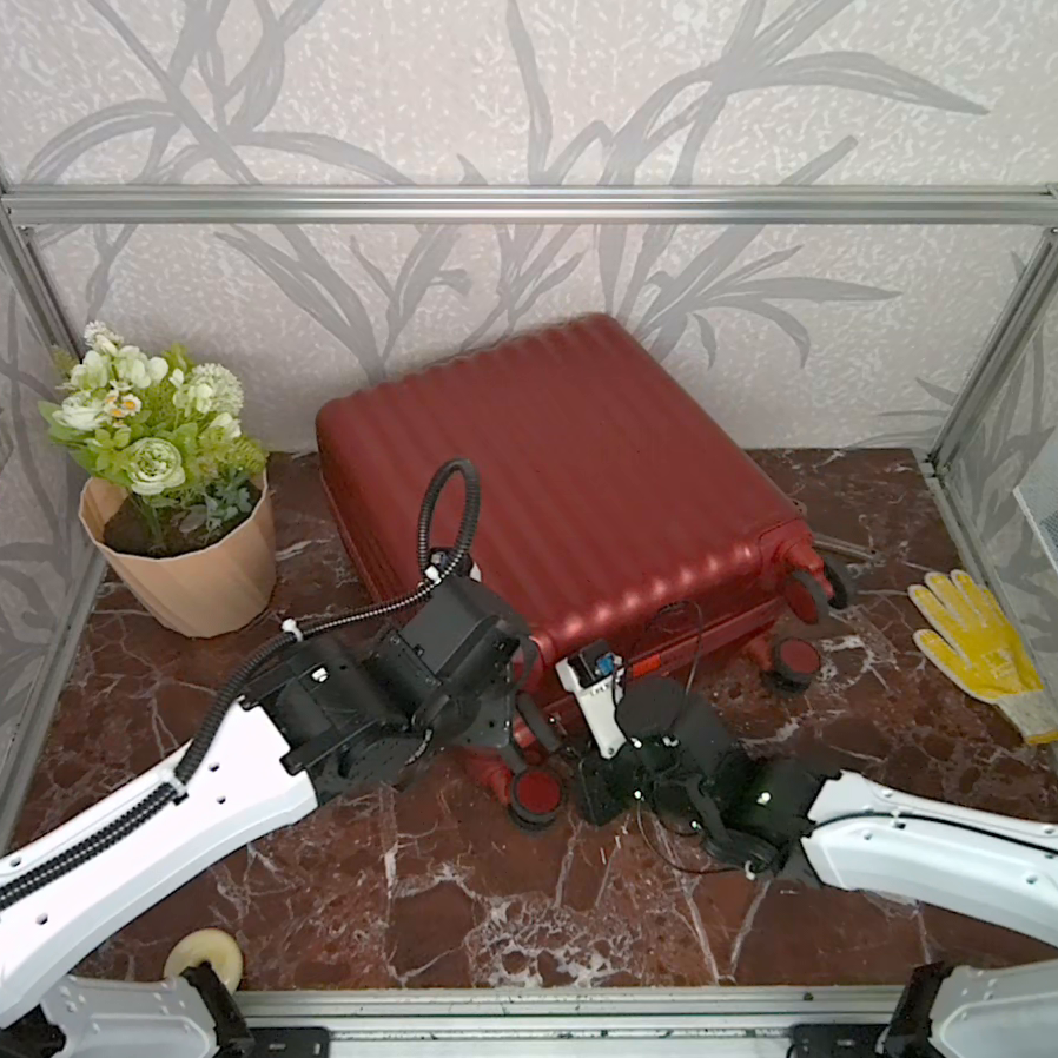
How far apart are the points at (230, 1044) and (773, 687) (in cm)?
65.0
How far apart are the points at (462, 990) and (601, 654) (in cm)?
35.1
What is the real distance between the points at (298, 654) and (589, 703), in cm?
31.9
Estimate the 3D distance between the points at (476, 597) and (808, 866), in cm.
29.4
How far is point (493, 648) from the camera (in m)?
0.54
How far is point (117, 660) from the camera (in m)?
1.03
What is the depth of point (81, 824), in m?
0.44
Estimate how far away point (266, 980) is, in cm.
80.3
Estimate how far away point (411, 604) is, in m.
0.54
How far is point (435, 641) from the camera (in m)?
0.53
